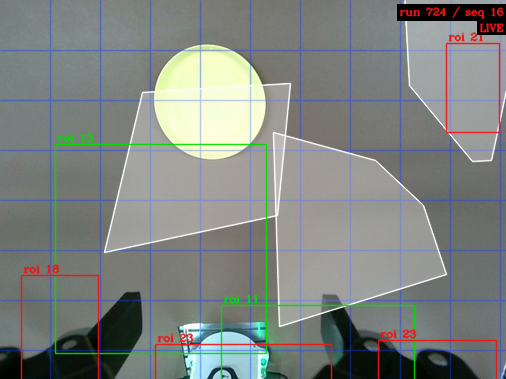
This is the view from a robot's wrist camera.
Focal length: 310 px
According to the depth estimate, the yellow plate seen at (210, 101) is 52 cm from the camera.
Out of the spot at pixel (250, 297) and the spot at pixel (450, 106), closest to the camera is the spot at pixel (450, 106).
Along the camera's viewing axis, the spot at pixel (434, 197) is 58 cm out.
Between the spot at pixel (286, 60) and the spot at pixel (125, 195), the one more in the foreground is the spot at pixel (286, 60).
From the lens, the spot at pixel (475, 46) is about 49 cm away.
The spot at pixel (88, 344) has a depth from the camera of 11 cm.
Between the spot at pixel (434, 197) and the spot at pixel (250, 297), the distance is 42 cm.
